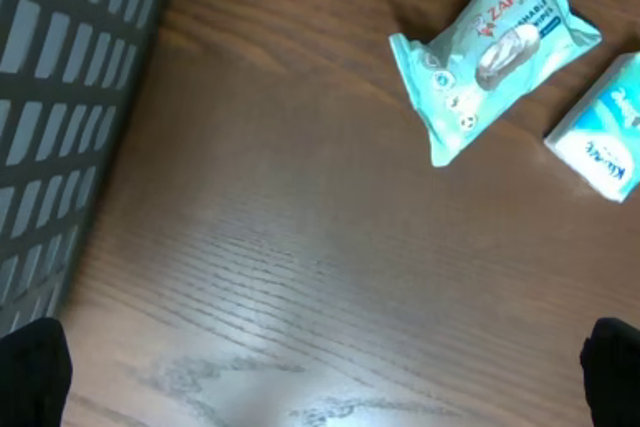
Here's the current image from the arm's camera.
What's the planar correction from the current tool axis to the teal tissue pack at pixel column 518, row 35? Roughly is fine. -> In the plane normal to the approach direction, the tool must move to align with the teal tissue pack at pixel column 518, row 35 by 0.11m to the right and 0.00m up.
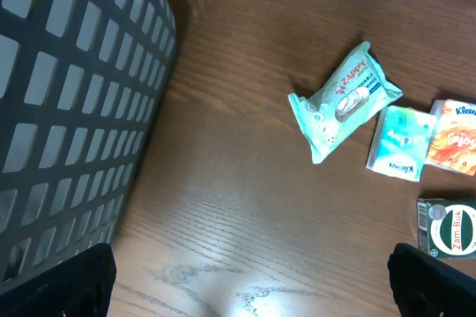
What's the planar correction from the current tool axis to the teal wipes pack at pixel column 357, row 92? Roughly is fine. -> In the plane normal to the approach direction, the tool must move to align with the teal wipes pack at pixel column 357, row 92 by 0.11m to the right and 0.00m up.
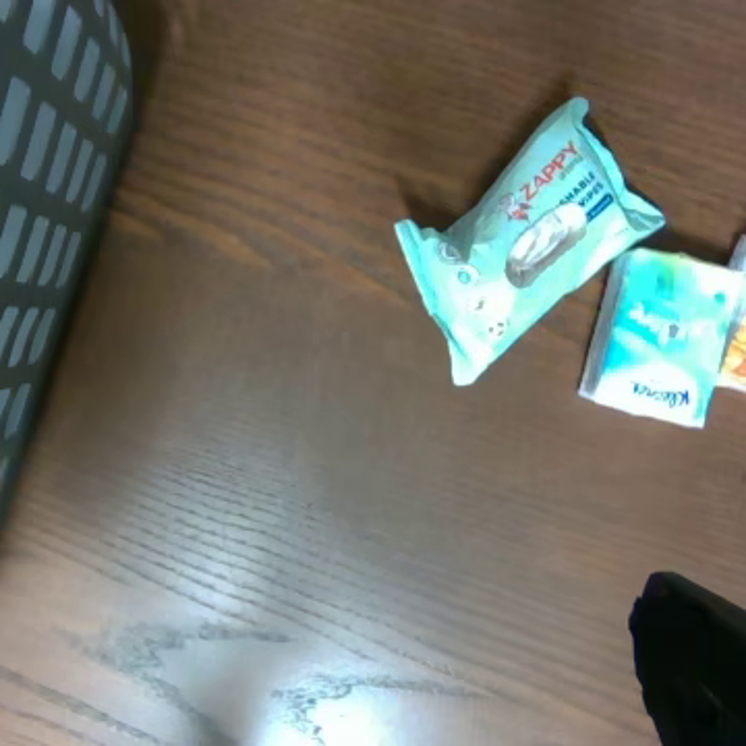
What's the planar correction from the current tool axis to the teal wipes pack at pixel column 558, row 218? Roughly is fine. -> In the plane normal to the approach direction, the tool must move to align with the teal wipes pack at pixel column 558, row 218 by 0.11m to the right and 0.00m up.
